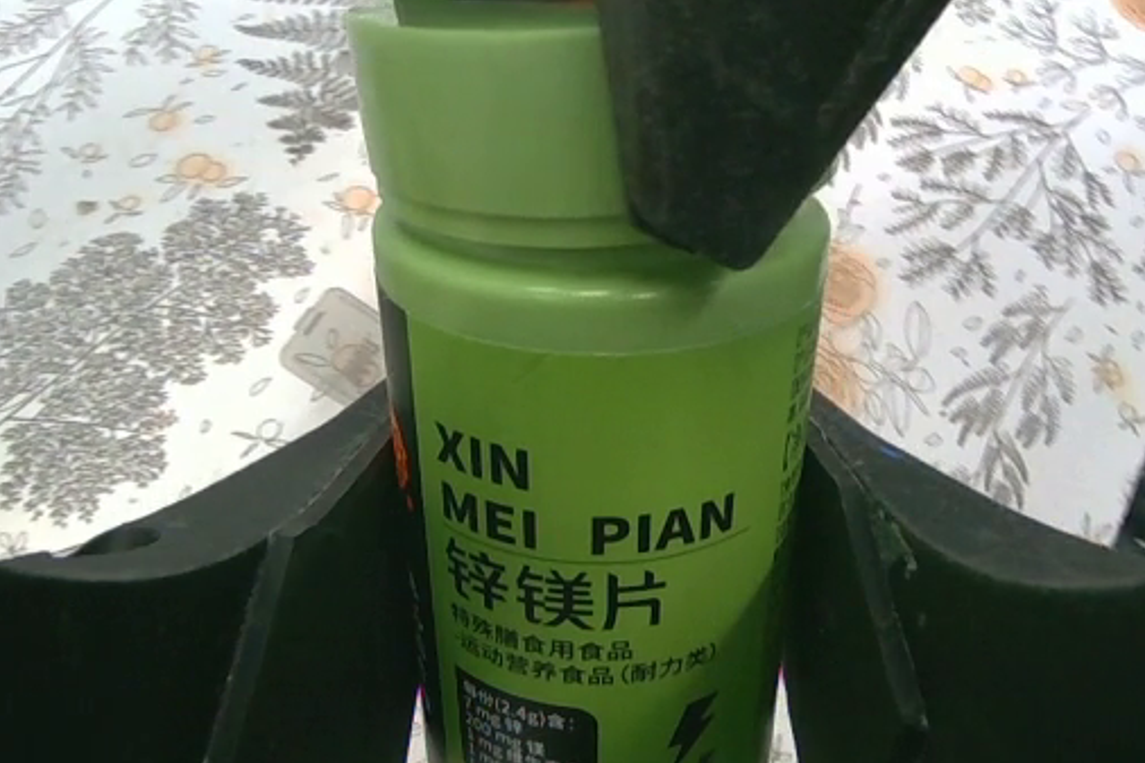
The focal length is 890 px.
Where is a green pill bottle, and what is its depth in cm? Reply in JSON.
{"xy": [600, 388], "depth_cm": 8.2}
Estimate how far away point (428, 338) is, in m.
0.087
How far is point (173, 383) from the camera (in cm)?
27.5
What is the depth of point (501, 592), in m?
0.092
